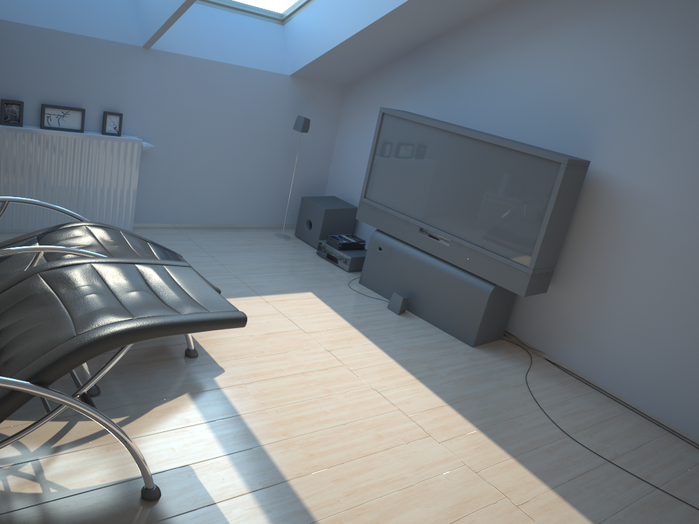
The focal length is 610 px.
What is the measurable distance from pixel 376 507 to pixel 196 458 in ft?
2.60

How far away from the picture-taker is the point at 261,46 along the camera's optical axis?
216 inches

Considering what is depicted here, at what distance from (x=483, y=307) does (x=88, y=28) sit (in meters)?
3.56

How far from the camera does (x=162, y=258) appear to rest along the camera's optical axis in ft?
11.7

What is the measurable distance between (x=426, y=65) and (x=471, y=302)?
7.20 ft

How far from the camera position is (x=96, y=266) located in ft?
8.26

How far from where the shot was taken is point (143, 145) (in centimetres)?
494

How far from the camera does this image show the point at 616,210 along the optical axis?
398 cm

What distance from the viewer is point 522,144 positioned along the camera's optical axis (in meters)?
4.16

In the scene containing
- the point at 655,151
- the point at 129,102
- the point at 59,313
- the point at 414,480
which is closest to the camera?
the point at 59,313

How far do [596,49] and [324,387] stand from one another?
2858 millimetres

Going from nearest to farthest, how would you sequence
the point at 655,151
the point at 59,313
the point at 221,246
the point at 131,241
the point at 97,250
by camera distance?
the point at 59,313, the point at 97,250, the point at 131,241, the point at 655,151, the point at 221,246

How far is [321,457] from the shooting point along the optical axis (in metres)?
2.78

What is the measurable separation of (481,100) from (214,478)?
354 centimetres

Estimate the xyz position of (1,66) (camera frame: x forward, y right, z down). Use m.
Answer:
(4.24, -2.43, -1.37)

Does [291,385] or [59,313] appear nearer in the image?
[59,313]

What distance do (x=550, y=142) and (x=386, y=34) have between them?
1.65 meters

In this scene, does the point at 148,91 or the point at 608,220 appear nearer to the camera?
the point at 608,220

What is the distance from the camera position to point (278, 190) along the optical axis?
6.03 m

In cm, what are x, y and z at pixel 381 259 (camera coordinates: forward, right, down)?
(494, 26, -2)

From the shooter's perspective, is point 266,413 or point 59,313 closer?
point 59,313

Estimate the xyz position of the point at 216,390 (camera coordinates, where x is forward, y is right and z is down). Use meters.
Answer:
(3.12, -0.69, 0.66)

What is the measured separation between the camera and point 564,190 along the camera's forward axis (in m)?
3.90
